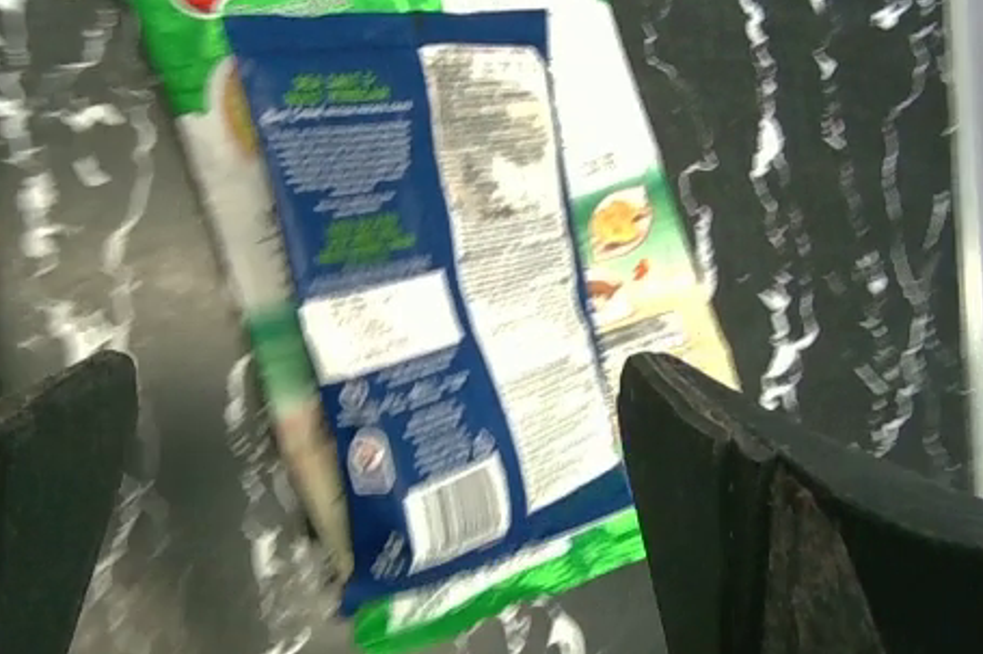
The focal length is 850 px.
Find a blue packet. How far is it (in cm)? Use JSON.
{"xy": [407, 132], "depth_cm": 28.8}
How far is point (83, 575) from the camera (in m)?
0.124
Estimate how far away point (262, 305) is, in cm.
29.1
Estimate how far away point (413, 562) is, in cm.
26.6
